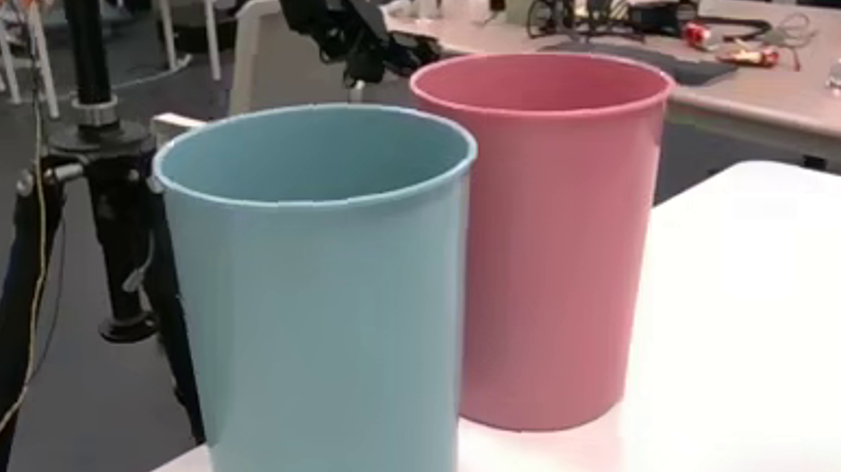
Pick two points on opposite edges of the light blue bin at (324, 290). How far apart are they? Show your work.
Actual size ≈ 14.1 cm
Opposite edges: (190, 337), (459, 337)
Apparent size = 459 - 190 = 269 px
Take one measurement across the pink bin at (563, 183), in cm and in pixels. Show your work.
Actual size ≈ 26.2 cm
Opposite edges: (540, 55), (552, 427)
Apparent size = sqrt((552 - 540)^2 + (427 - 55)^2) = 372 px
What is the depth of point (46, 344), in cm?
251.5
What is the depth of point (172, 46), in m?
5.547
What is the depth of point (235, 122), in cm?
49.2
